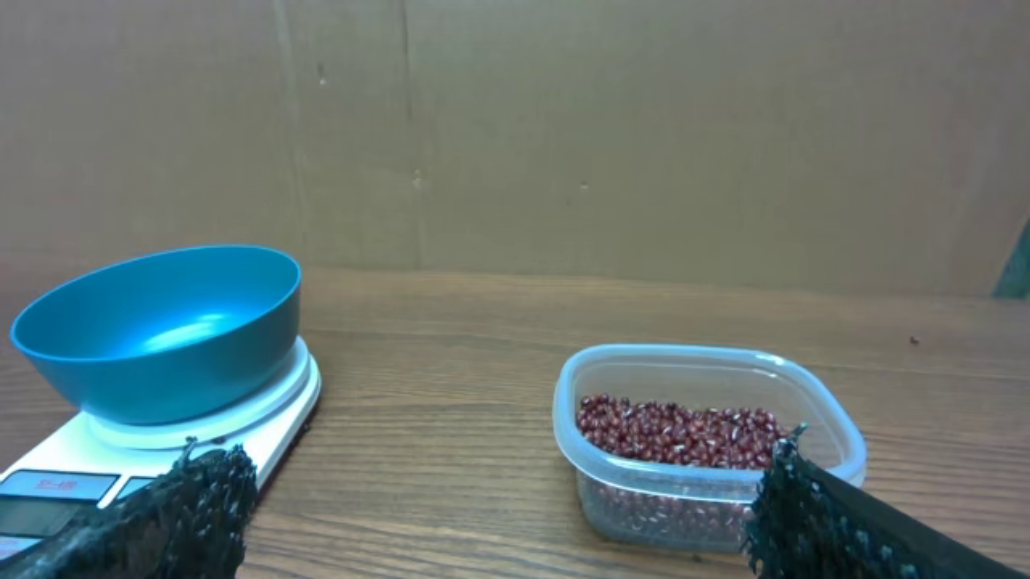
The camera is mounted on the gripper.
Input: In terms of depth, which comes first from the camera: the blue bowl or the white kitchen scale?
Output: The white kitchen scale.
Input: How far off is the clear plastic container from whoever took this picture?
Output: 26.4 centimetres.
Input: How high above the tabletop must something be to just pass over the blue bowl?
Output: 10.4 centimetres.
